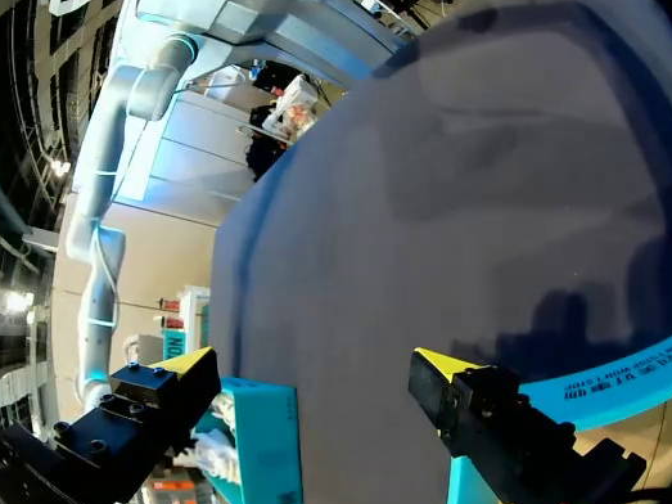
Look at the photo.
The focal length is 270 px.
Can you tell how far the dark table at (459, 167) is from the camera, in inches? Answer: 13.4 inches
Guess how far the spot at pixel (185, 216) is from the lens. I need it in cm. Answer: 212.8 centimeters
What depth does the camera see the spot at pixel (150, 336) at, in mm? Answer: 1494 millimeters
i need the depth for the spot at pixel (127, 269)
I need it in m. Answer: 1.750 meters
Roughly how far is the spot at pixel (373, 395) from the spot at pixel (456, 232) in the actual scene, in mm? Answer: 266 millimeters
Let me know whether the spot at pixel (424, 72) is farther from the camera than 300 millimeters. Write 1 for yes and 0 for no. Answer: 1
